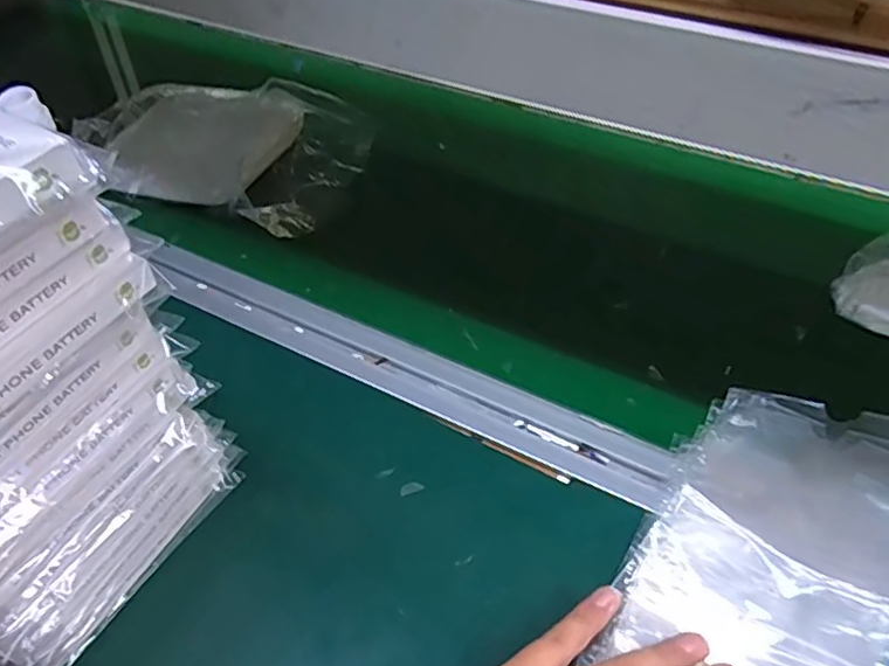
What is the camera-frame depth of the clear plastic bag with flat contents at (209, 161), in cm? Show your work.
Edge pixels: (72, 122), (344, 202)
True span parallel to the image plane ~ 22.6 cm
Span in the image = sqrt((344 - 72)**2 + (202 - 122)**2) = 284 px
Focal length ~ 690 px
Depth = focal length * true span / span in the image = 690 * 22.6 / 284 = 54.9 cm
